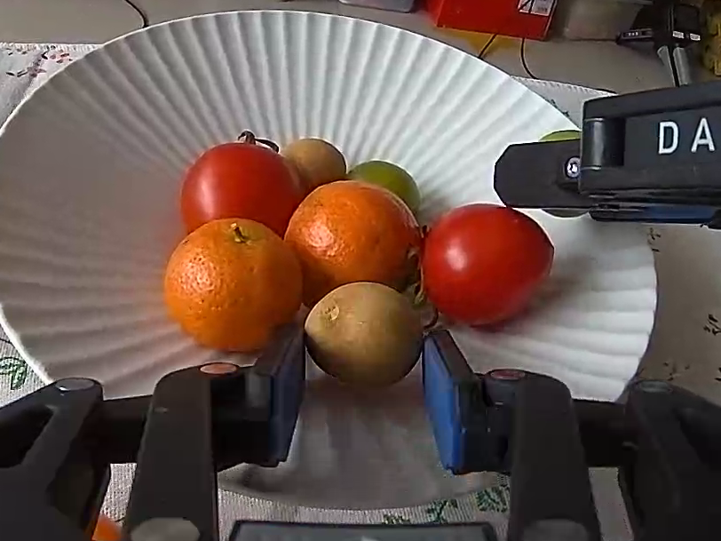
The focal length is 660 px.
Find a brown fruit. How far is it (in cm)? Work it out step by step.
Location: (365, 334)
Opposite edges: (350, 385), (376, 283)
Apparent size = sqrt((376 - 350)**2 + (385 - 283)**2) = 105 px
Physical size ~ 2.4 cm
Distance from the camera = focal length * physical size / apparent size = 660 * 2.4 / 105 = 15.1 cm
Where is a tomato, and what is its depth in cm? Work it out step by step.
Location: (485, 263)
Opposite edges: (422, 253), (547, 278)
Apparent size = sqrt((547 - 422)**2 + (278 - 253)**2) = 127 px
Physical size ~ 3.6 cm
Distance from the camera = focal length * physical size / apparent size = 660 * 3.6 / 127 = 18.7 cm
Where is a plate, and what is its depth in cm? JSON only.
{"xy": [81, 205], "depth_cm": 18.8}
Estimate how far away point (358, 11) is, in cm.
115.0
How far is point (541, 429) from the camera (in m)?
0.085
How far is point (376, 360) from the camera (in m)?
0.144
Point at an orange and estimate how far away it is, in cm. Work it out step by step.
Location: (232, 285)
Opposite edges: (189, 337), (279, 236)
Apparent size = sqrt((279 - 189)**2 + (337 - 236)**2) = 135 px
Physical size ~ 3.5 cm
Distance from the camera = focal length * physical size / apparent size = 660 * 3.5 / 135 = 17.1 cm
